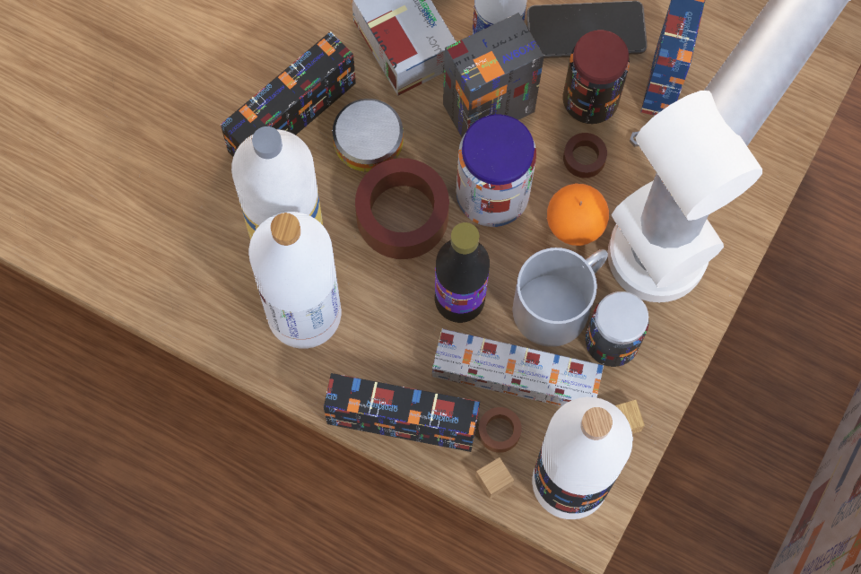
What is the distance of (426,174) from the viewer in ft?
6.770

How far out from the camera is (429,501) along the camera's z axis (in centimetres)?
269.6

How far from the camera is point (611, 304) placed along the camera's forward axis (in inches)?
76.97

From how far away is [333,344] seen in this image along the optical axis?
6.729ft

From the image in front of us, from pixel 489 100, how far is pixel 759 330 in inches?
36.52

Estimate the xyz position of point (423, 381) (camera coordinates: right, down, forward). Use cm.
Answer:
(-0.8, 11.1, 203.9)

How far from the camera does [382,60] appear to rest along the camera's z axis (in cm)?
212.5

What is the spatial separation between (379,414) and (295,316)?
0.145 m

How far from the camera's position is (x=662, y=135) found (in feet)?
5.720

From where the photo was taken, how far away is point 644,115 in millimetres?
2140

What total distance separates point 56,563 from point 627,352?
3.617 ft

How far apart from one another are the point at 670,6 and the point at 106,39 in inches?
27.45

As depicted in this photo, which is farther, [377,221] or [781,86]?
[377,221]

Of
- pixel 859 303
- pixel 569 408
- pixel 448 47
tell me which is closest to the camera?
pixel 569 408

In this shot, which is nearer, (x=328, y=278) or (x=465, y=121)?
(x=328, y=278)

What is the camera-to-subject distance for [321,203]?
6.899 feet

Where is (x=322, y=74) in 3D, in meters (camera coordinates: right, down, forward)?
(-0.127, -0.250, 2.056)
